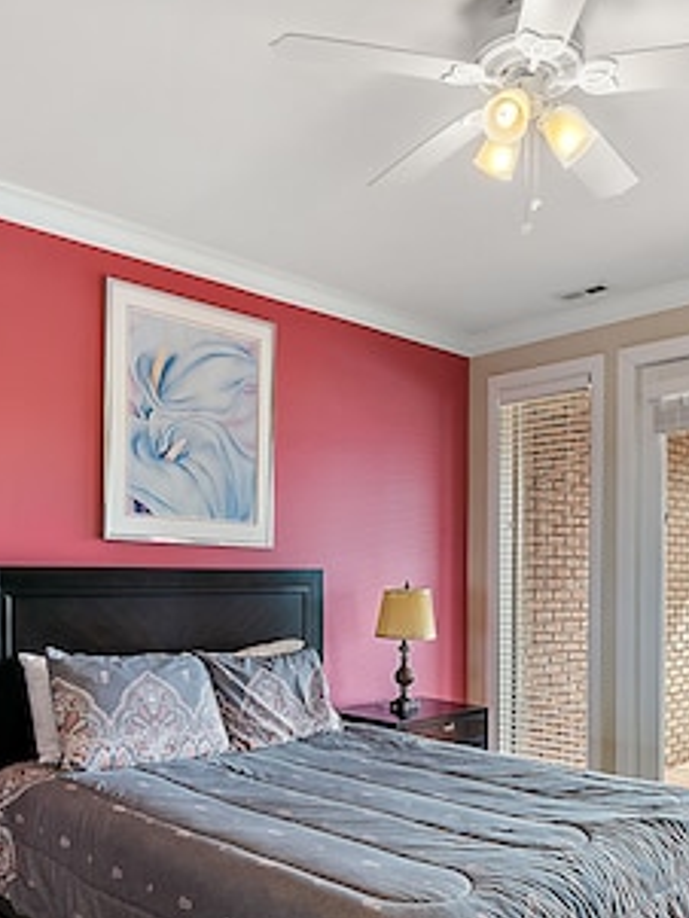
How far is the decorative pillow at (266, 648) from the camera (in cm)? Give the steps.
Endpoints: (238, 655), (305, 641)
Real span: about 30.8 cm
Span in pixels = sqrt((305 - 238)^2 + (655 - 641)^2) = 68 px
Focal length: about 860 px
Depth = focal length * real span / span in pixels = 860 * 30.8 / 68 = 389.5 cm
